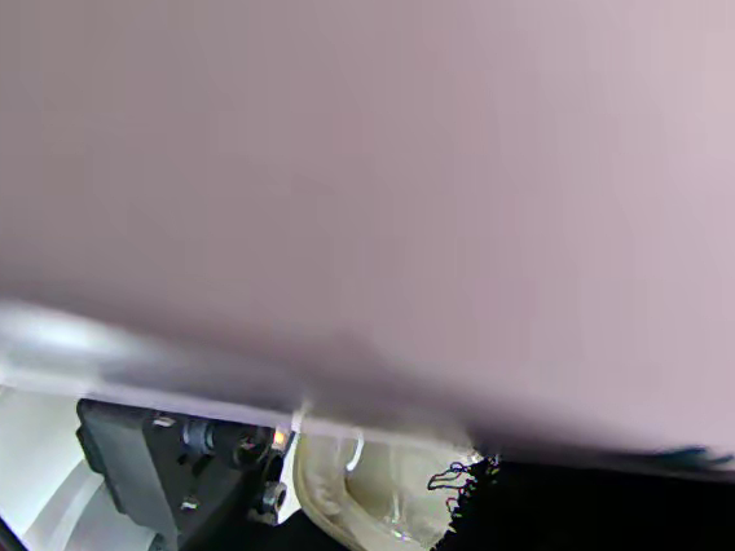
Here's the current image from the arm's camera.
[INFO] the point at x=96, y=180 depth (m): 0.050
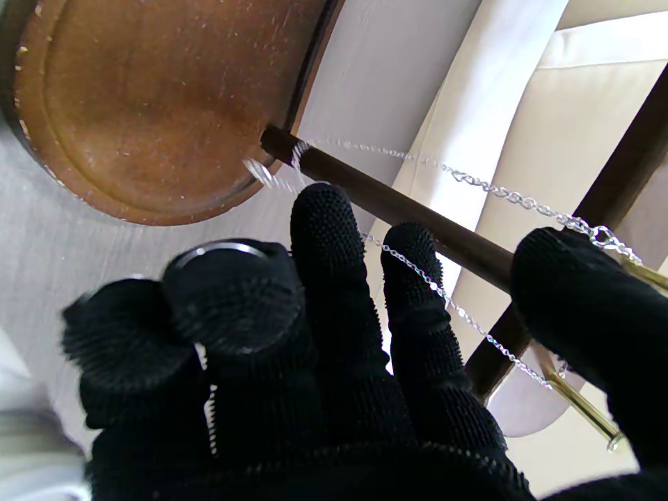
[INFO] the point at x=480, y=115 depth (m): 0.348
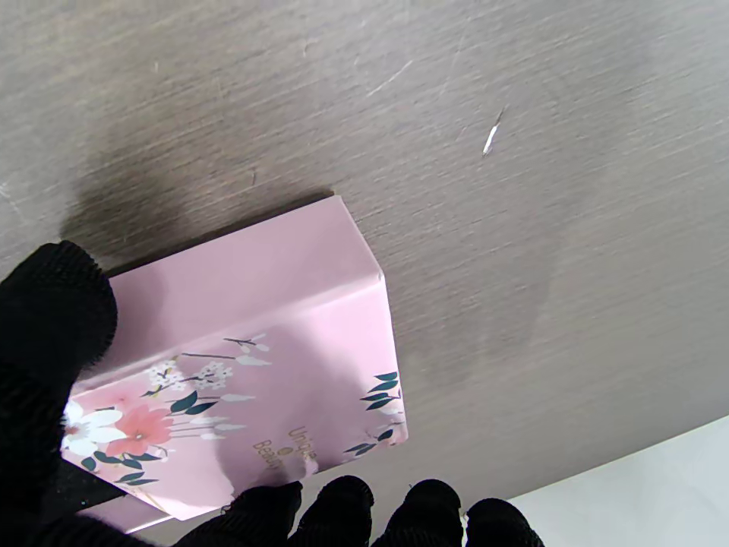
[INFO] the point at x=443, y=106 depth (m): 0.104
